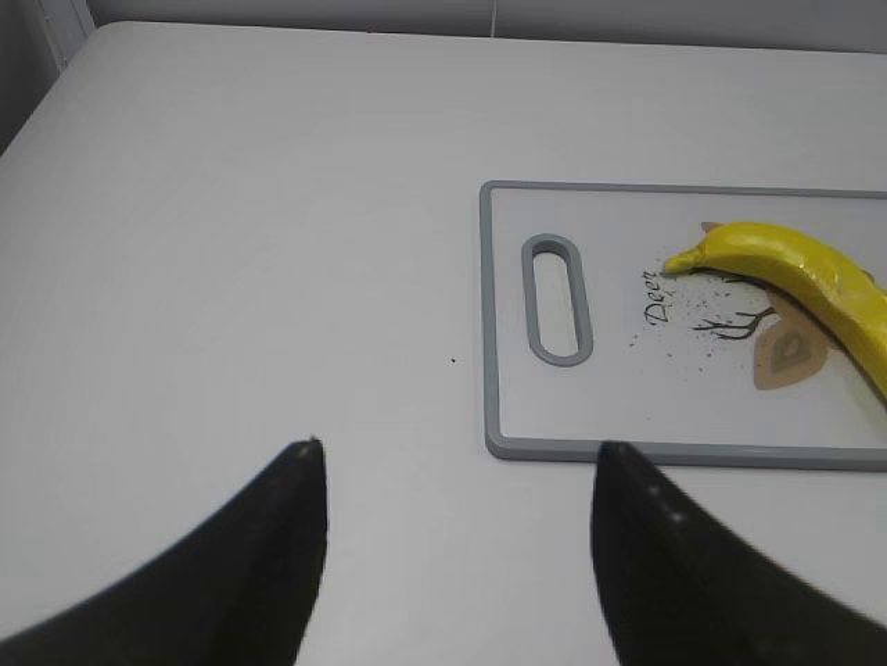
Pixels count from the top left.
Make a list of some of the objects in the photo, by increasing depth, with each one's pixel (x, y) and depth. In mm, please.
- white cutting board: [656, 379], 404 mm
- yellow banana: [844, 297], 413 mm

